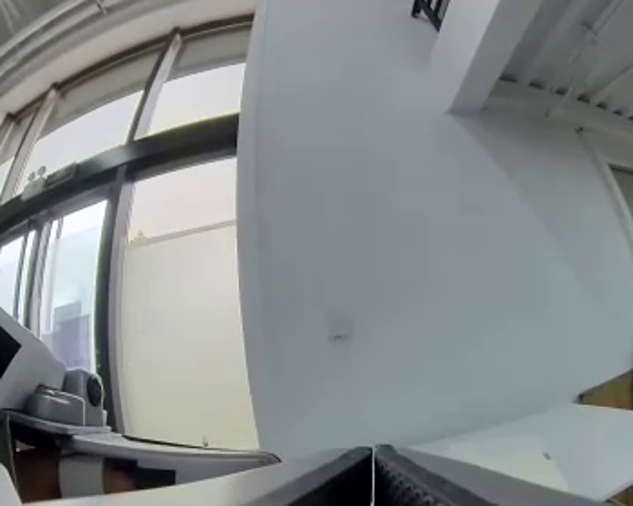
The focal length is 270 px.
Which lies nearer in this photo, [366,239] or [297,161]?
[366,239]

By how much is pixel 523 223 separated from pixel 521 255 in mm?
193

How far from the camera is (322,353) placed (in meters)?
0.993

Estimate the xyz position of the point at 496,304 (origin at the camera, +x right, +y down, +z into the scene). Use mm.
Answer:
(778, 202, 1006)

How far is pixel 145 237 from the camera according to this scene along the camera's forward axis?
5.352 feet

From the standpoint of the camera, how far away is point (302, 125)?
1424 mm

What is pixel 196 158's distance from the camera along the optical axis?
180.3 cm

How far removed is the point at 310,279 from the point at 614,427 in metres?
1.152

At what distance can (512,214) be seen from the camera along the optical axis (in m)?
1.173

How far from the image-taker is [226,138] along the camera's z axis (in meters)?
1.756

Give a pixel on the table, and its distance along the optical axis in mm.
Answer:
[592, 438], 364 mm

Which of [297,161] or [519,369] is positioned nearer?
[519,369]

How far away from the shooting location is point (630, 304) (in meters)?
0.933

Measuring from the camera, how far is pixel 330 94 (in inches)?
59.47

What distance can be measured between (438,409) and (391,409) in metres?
0.193

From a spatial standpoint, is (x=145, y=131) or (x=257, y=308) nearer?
(x=257, y=308)

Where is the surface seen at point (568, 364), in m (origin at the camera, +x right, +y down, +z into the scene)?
(1.174, 0.480, 0.864)

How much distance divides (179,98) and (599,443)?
291.1 cm
